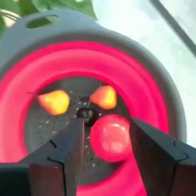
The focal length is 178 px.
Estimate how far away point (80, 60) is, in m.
0.213
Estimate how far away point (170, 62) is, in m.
1.458
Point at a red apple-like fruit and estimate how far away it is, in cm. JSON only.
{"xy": [110, 139], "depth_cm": 19.6}
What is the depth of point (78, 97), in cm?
24.2
